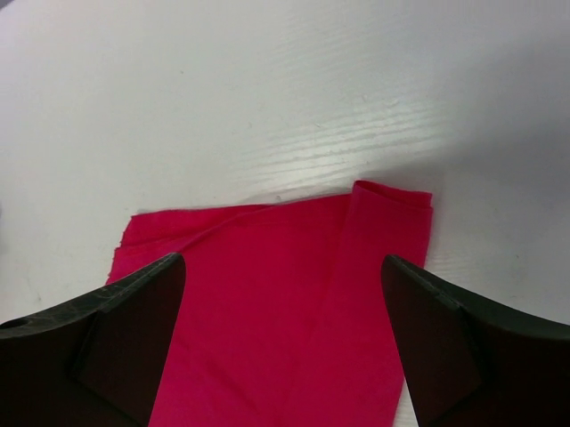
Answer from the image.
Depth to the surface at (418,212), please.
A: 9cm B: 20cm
B
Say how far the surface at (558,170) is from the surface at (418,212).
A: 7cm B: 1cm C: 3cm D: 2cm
A
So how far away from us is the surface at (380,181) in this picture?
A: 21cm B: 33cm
A
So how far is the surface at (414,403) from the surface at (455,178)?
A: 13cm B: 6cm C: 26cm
A
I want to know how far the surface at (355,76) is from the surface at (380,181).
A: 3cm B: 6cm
B
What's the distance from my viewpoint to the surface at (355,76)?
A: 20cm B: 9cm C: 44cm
A
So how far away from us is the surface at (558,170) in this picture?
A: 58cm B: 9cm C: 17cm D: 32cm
C
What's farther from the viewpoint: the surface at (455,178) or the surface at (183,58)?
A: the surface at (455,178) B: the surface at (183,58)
B
